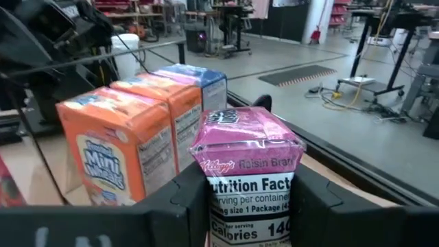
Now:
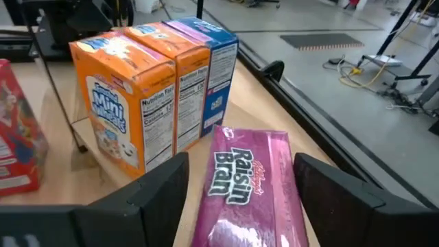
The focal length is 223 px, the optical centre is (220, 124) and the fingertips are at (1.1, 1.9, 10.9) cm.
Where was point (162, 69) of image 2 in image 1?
[156, 111]
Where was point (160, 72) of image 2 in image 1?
[153, 114]
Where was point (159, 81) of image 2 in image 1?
[154, 124]
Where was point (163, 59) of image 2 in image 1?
[155, 102]
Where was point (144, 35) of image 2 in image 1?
[132, 85]
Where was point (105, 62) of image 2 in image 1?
[95, 115]
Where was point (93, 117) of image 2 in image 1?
[87, 180]
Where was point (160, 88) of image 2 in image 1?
[155, 132]
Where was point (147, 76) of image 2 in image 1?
[140, 120]
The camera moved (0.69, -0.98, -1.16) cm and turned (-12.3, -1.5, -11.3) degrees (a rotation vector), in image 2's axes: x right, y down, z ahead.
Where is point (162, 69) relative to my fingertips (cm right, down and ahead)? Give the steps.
In image 1: (156, 111)
Lens distortion: small
With the camera's turn undone = (156, 111) rotated by (12.3, 1.5, 11.3) degrees = (168, 50)
Disparity in y = 50 - 69 = -19 px
Pixels from centre = 50 - 124 = -74 px
Depth = (focal length * move down - pixels from centre * move ahead) / disparity = (223 * (-0.98) - (-74) * (-1.16)) / (-19) = (-218.54 - 85.84) / (-19) = -304.38 / (-19) = 16.0 cm
Right of the camera = (x - centre x) * depth / focal length = (162 - 220) * 16.0 / 223 = -4.2 cm
Down from the camera = (y - centre y) * depth / focal length = (69 - 124) * 16.0 / 223 = -3.9 cm
From the fingertips = (right, down, depth) - fingertips = (-4.2, -3.9, 16.0) - (1.1, 1.9, 10.9) = (-5.3, -5.8, 5.1) cm
If I closed now, would that point be between the fingertips? no
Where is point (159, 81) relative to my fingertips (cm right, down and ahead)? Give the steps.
In image 1: (154, 124)
Lens distortion: small
With the camera's turn undone = (154, 124) rotated by (12.3, 1.5, 11.3) degrees = (165, 63)
Disparity in y = 63 - 81 = -18 px
Pixels from centre = 63 - 124 = -61 px
Depth = (focal length * move down - pixels from centre * move ahead) / disparity = (223 * (-0.98) - (-61) * (-1.16)) / (-18) = (-218.54 - 70.76) / (-18) = -289.3 / (-18) = 16.1 cm
Right of the camera = (x - centre x) * depth / focal length = (159 - 220) * 16.1 / 223 = -4.4 cm
Down from the camera = (y - centre y) * depth / focal length = (81 - 124) * 16.1 / 223 = -3.1 cm
From the fingertips = (right, down, depth) - fingertips = (-4.4, -3.1, 16.1) - (1.1, 1.9, 10.9) = (-5.5, -5.0, 5.2) cm
If I closed now, would that point be between the fingertips? no
